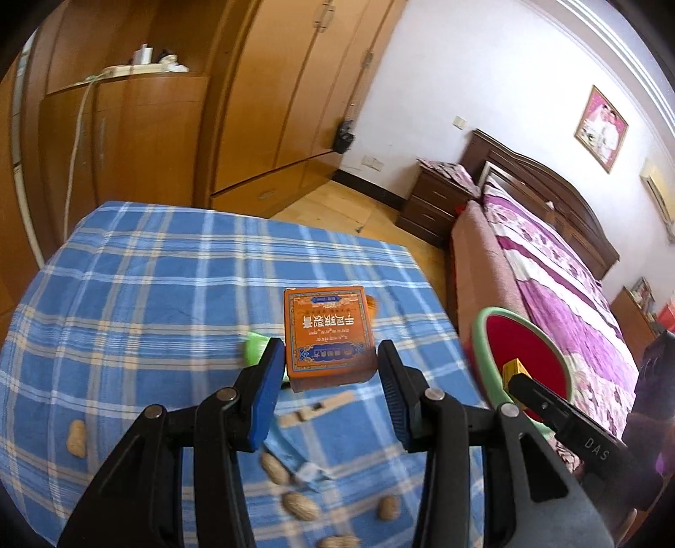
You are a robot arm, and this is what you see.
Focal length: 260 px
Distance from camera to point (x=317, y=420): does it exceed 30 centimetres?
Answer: No
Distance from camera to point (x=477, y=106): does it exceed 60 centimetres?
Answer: Yes
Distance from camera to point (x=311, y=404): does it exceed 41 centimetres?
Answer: No
